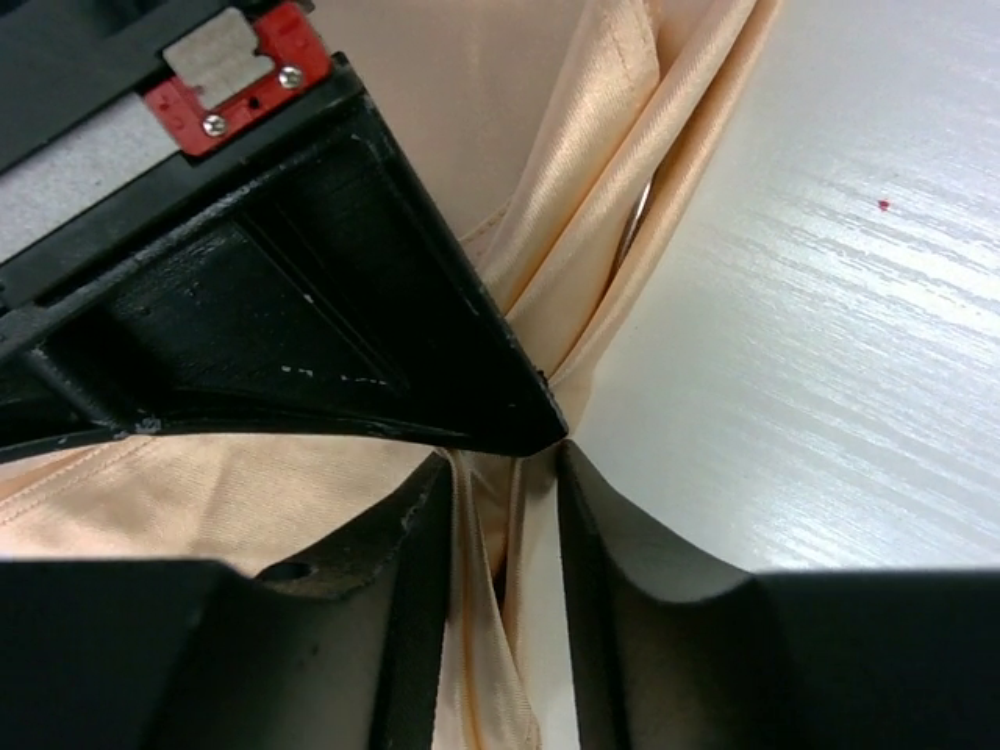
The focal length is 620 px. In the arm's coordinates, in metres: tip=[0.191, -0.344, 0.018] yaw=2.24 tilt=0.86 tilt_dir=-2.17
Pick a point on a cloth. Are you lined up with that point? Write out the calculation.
Cloth: at (488, 133)
Where the gripper would land if it went straight down: (510, 449)
Gap right in the picture ≈ -0.004 m
Gap up in the picture ≈ 0.077 m
Picture right, in the arm's axes = (cos(yaw), sin(yaw)) = (cos(2.24), sin(2.24)) = (-0.620, 0.784)
Picture up, in the arm's axes = (-sin(yaw), cos(yaw)) = (-0.784, -0.620)
Move = gap right × picture right + gap up × picture up = -0.004 × (-0.620, 0.784) + 0.077 × (-0.784, -0.620) = (-0.058, -0.051) m
Target = tip + move = (0.191, -0.344) + (-0.058, -0.051) = (0.133, -0.395) m
Length of the move = √((-0.058)² + (-0.051)²) = 0.077 m
Lined up (within 0.02 m)? 0.077 ≥ 0.02, so no
